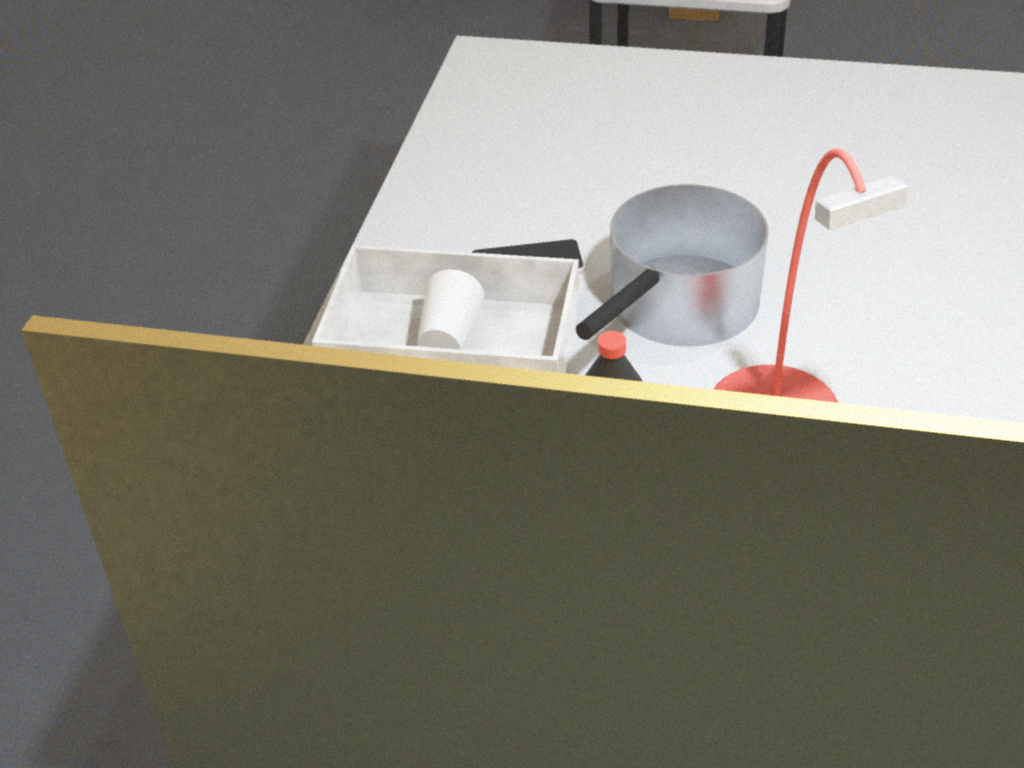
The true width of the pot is 19 centimetres.
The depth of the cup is 178 centimetres.
